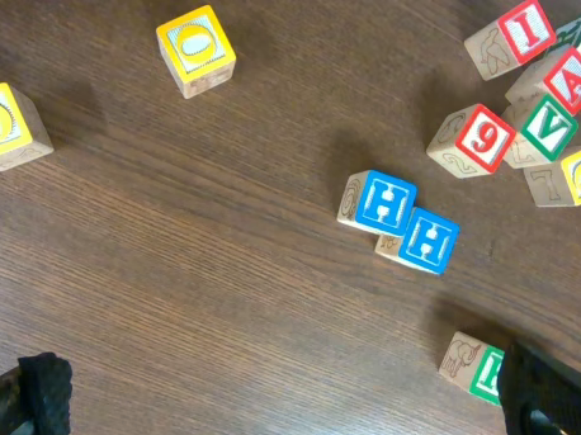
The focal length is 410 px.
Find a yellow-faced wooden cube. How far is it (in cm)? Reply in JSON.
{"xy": [193, 43], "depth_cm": 20.4}
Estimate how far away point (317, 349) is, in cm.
25.3
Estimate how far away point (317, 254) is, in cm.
25.1
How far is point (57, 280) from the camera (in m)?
0.225
